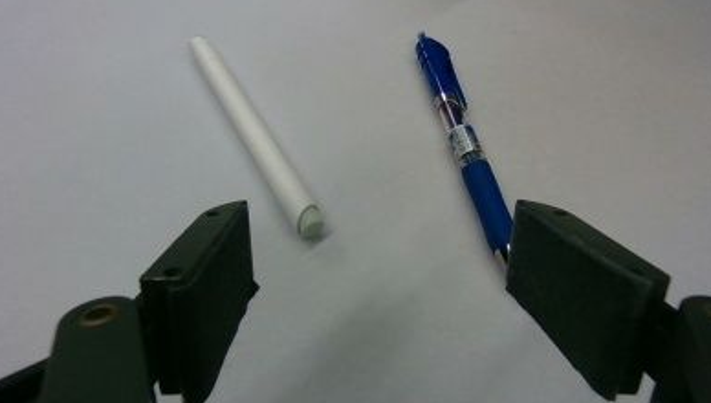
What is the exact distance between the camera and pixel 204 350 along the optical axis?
2.78 inches

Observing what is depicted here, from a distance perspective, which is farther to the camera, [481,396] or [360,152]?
[360,152]

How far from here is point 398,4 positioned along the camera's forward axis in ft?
0.829

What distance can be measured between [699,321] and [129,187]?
0.199 m

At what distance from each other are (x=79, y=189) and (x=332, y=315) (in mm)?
135

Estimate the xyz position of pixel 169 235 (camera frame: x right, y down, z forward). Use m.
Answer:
(-0.078, 0.014, 0.166)

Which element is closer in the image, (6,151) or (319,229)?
(319,229)

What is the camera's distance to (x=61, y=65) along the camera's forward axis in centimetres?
23.6

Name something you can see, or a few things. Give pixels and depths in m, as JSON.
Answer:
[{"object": "stick", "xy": [255, 134], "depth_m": 0.189}]

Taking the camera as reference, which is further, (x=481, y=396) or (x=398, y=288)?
(x=398, y=288)

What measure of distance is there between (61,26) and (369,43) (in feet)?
0.685

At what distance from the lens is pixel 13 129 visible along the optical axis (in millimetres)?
207

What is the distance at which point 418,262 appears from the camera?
154 mm

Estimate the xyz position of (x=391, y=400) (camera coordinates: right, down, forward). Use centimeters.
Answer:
(1.1, 6.4, 12.8)

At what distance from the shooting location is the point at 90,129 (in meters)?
0.203

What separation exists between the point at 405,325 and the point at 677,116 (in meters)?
0.166

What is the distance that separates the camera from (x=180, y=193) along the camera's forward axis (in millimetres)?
178

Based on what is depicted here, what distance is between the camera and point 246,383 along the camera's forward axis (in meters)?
0.133
